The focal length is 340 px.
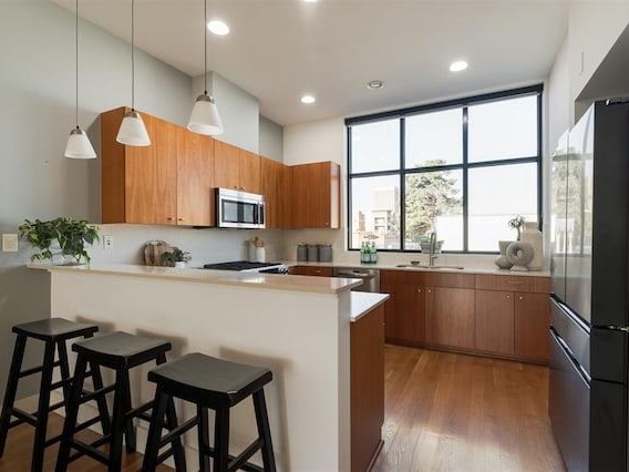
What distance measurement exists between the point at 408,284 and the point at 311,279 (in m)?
2.47

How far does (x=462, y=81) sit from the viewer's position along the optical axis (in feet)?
11.9

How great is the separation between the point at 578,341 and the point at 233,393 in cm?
150

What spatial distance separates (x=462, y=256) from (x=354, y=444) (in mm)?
3004

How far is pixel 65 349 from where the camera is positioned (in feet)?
7.00

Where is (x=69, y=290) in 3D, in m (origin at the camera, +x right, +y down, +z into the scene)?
(-1.61, 0.36, 2.28)

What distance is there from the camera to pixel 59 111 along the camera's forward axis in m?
2.54

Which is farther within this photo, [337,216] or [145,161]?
[337,216]

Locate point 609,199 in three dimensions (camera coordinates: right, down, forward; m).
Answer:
(1.15, -0.14, 1.29)

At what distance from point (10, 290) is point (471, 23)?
3.84 m

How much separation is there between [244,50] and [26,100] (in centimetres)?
168

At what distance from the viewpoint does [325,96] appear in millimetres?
4088

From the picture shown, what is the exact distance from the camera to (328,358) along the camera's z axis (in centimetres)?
139

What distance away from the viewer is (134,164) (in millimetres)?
2658

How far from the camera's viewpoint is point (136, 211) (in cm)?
266

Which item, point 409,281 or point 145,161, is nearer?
point 145,161

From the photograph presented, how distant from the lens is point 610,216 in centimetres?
129

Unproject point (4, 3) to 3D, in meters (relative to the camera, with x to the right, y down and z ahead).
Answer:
(-2.01, -1.51, 2.26)

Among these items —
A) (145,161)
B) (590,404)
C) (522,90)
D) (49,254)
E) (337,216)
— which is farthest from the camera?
(337,216)

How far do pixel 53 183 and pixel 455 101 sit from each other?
4104 millimetres

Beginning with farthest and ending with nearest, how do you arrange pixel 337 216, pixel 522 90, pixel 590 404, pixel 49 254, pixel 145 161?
pixel 337 216
pixel 522 90
pixel 145 161
pixel 49 254
pixel 590 404

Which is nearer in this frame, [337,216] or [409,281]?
[409,281]

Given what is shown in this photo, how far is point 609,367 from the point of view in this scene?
1263 mm
